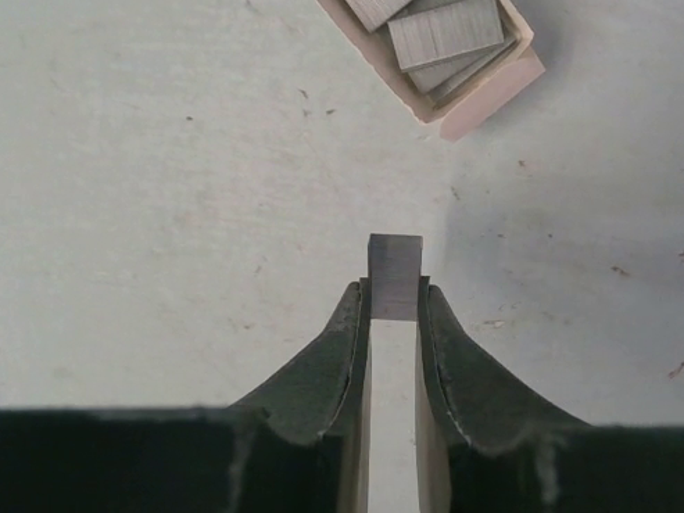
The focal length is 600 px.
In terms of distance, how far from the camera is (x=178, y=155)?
0.182 m

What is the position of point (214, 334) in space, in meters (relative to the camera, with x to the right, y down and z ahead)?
(-0.042, 0.026, 0.209)

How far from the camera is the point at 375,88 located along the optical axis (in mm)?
157

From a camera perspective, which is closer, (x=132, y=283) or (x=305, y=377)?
(x=305, y=377)

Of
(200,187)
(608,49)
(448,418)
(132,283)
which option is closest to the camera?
(448,418)

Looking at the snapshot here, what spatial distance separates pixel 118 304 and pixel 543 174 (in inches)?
5.82

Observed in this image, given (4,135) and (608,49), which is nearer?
(608,49)

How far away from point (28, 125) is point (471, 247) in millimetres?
140

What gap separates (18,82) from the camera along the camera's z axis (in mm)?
185

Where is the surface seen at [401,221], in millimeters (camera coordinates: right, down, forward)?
(17, -10, 172)

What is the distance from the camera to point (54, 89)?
0.601 ft

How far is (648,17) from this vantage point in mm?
132

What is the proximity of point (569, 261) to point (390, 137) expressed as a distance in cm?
6.1

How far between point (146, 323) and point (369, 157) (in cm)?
10.3

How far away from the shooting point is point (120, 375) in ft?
0.752

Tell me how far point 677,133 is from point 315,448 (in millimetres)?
138

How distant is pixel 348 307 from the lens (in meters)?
0.123

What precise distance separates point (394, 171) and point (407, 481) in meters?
0.117

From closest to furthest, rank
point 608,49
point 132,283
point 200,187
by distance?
point 608,49, point 200,187, point 132,283

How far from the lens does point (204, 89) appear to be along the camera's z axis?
0.170 metres

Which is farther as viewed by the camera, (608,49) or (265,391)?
(608,49)

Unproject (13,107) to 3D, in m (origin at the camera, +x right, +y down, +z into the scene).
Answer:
(-0.100, -0.046, 0.190)

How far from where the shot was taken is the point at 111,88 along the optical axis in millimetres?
178
